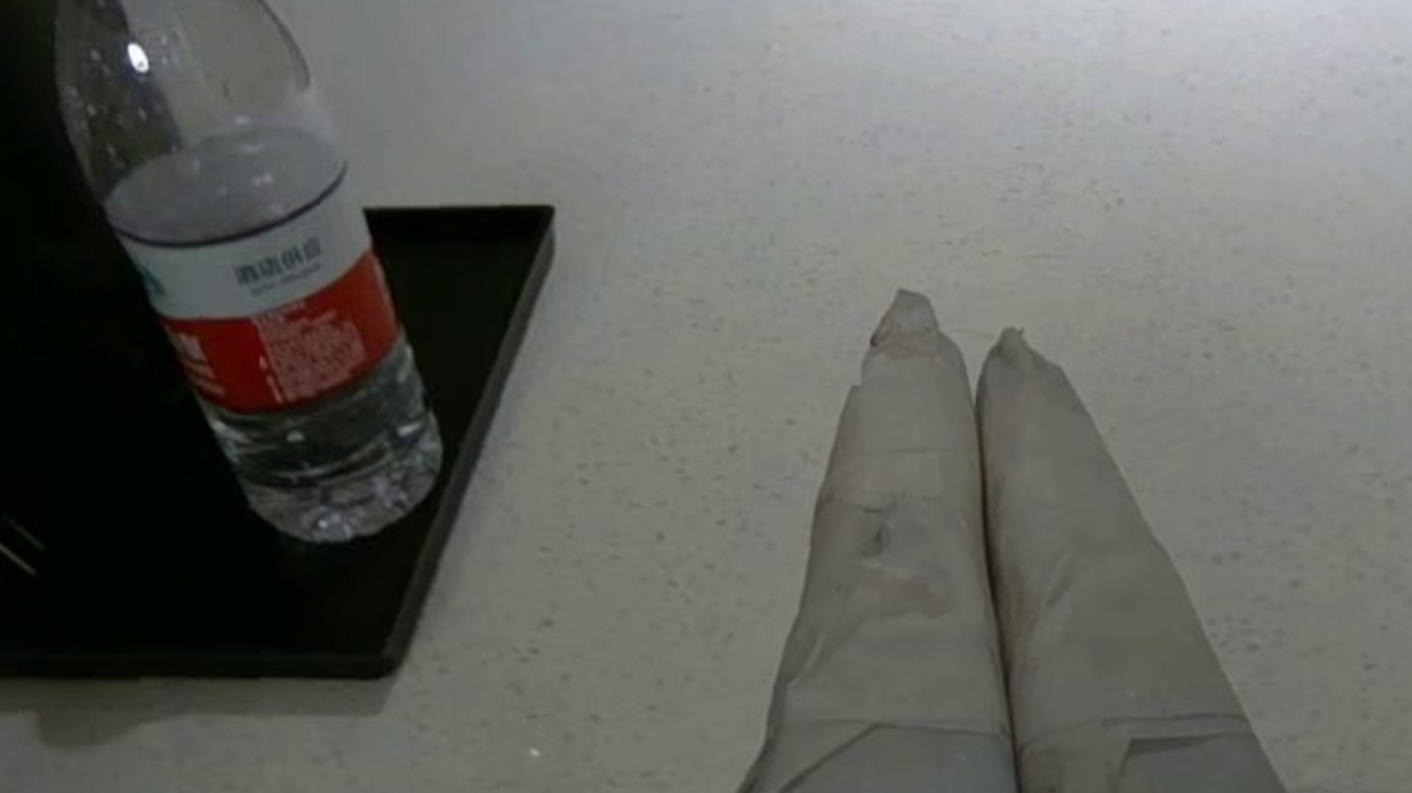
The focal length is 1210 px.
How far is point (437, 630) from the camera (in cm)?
36.8
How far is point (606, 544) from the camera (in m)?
0.392
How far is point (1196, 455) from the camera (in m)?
0.413
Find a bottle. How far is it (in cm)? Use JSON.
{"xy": [188, 100], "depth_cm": 29.7}
